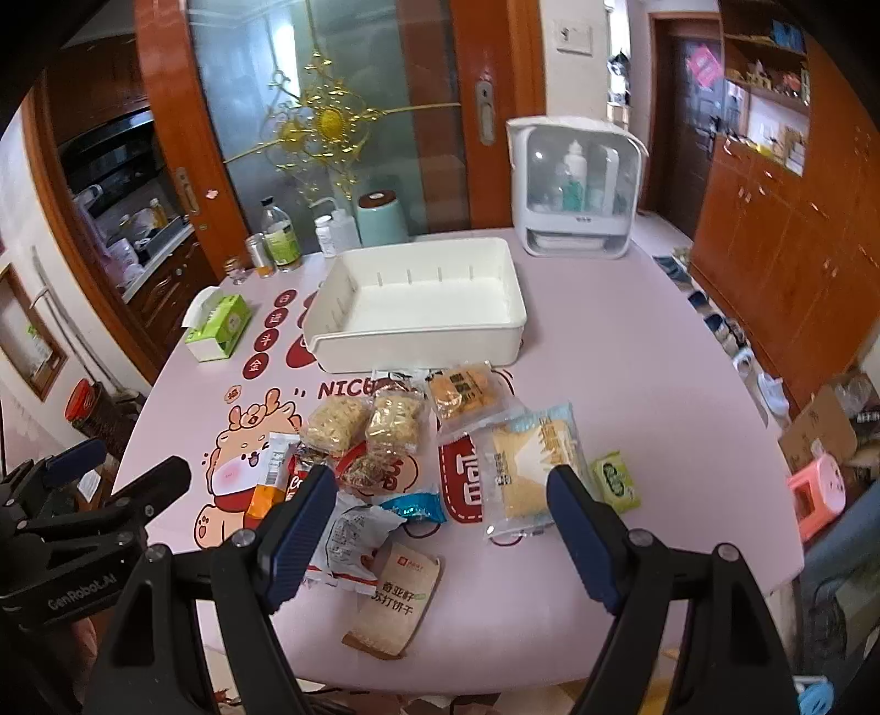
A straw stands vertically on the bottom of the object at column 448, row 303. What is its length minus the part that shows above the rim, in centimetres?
approx. 8 centimeters
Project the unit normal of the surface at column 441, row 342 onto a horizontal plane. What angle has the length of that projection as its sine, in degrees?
approx. 85°
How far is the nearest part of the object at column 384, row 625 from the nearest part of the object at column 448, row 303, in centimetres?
approx. 24 centimeters
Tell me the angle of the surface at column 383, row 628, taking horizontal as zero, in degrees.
approx. 2°
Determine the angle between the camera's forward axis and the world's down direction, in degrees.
approx. 44°
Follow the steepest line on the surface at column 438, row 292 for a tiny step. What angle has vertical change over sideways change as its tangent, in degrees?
approx. 2°
